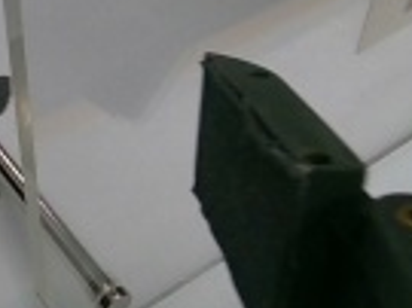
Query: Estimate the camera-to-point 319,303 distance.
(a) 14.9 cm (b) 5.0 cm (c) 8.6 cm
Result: c
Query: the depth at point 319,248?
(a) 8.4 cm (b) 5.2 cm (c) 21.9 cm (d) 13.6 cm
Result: a
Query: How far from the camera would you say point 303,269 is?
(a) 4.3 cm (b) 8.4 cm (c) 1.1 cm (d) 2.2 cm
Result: b
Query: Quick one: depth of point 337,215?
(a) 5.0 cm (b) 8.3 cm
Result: b
